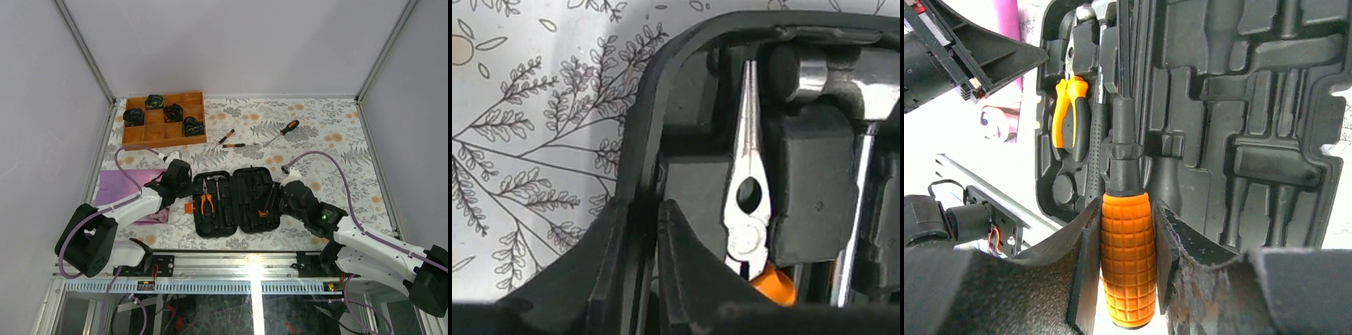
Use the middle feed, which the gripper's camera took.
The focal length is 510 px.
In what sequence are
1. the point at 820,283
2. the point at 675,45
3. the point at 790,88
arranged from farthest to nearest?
the point at 820,283, the point at 790,88, the point at 675,45

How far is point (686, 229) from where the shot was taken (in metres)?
0.118

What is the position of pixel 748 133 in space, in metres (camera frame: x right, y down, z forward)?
(0.023, -0.011, 0.166)

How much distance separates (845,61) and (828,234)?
0.060m

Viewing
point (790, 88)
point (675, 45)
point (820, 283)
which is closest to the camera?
point (675, 45)

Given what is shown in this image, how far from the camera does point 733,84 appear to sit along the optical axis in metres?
0.168

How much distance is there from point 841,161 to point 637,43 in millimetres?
79

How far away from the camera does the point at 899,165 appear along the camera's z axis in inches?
7.31

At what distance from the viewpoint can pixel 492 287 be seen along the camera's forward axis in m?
0.166

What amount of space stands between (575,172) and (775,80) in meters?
0.072

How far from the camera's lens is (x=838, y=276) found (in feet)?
0.646

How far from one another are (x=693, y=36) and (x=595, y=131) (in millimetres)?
48

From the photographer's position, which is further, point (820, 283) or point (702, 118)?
point (820, 283)

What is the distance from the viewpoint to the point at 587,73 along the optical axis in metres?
0.161

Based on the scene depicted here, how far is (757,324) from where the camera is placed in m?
0.034

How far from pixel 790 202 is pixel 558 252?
3.12 inches

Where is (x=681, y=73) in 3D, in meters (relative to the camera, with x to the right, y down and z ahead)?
(0.002, -0.030, 0.163)

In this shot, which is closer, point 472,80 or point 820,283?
point 472,80

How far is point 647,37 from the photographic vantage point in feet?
0.542

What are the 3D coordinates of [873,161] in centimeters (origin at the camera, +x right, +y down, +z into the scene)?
(7.1, -0.2, 18.8)

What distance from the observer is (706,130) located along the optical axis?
17.0cm

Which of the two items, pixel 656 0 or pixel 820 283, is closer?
pixel 656 0

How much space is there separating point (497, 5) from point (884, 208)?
0.149 meters
